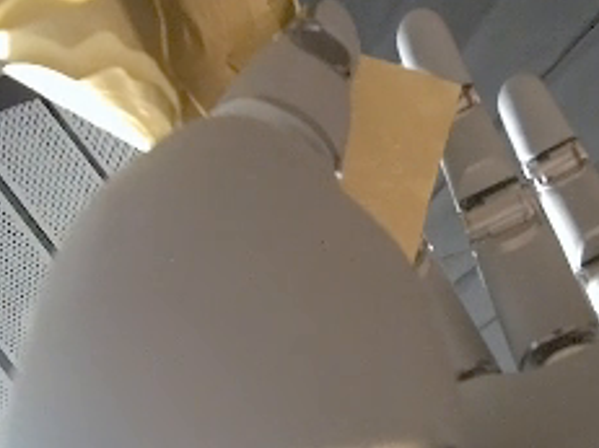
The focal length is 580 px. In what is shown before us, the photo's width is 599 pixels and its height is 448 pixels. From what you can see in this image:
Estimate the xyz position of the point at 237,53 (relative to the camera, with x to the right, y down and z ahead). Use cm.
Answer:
(-1.0, -2.8, 10.7)

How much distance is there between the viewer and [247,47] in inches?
4.26

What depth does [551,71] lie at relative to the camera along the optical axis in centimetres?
53.9

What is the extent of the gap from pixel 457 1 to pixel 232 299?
1.946 ft

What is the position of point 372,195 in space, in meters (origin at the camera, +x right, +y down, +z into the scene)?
(0.016, -0.005, 0.119)

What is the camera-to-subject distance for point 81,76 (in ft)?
0.304

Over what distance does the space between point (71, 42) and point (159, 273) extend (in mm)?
48

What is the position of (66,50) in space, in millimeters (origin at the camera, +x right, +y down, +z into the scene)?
(-33, -23, 91)

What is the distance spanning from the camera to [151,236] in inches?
2.41

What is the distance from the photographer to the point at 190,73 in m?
0.103

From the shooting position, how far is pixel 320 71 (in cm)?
10.0

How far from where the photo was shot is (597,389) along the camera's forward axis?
0.066m

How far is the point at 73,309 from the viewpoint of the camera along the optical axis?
2.33 inches

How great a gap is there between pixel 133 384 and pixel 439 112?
93 mm

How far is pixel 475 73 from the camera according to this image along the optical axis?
0.597 meters
